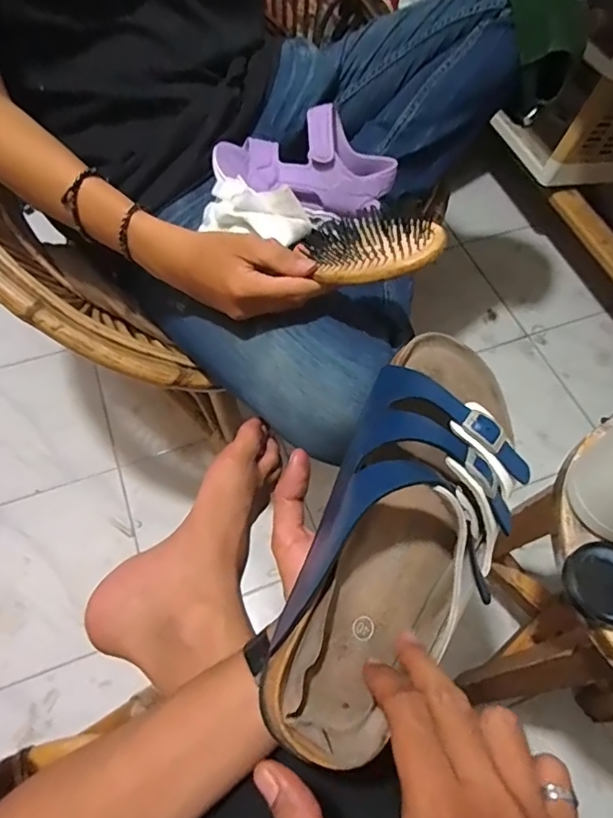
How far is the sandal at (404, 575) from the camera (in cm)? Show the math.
Opposite edges: (483, 360), (307, 762)
Physical span ~ 25.3 cm
Span in the image = sqrt((483 - 307)**2 + (762 - 360)**2) = 439 px
Focal length ~ 530 px
Distance = focal length * physical span / span in the image = 530 * 25.3 / 439 = 30.5 cm
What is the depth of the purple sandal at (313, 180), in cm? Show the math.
Opposite edges: (218, 144), (377, 205)
Physical span ~ 18.4 cm
Span in the image = sqrt((377 - 218)**2 + (205 - 144)**2) = 170 px
Distance = focal length * physical span / span in the image = 530 * 18.4 / 170 = 57.4 cm
